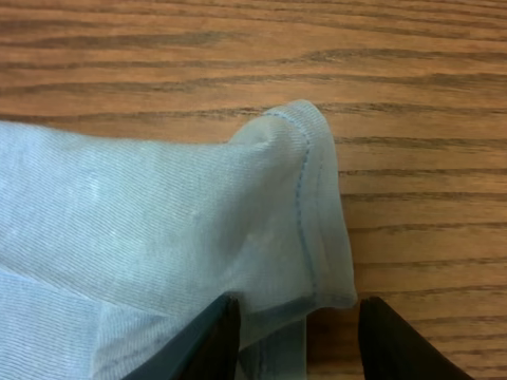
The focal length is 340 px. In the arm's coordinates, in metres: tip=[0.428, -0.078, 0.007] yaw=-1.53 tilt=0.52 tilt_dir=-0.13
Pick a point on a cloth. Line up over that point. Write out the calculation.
Cloth: pixel (121, 228)
Where the gripper would land: (293, 303)
Gap right in the picture ≈ -0.054 m
Gap up in the picture ≈ 0.023 m
Picture right, in the arm's axes = (cos(yaw), sin(yaw)) = (cos(-1.53), sin(-1.53)) = (0.041, -0.999)
Picture up, in the arm's axes = (-sin(yaw), cos(yaw)) = (0.999, 0.041)
Move = gap right × picture right + gap up × picture up = -0.054 × (0.041, -0.999) + 0.023 × (0.999, 0.041) = (0.021, 0.055) m
Target = tip + move = (0.428, -0.078) + (0.021, 0.055) = (0.449, -0.023) m
Distance to move = √(0.021² + 0.055²) = 0.059 m
Already lined up (within 0.02 m)? 0.059 ≥ 0.02, so no
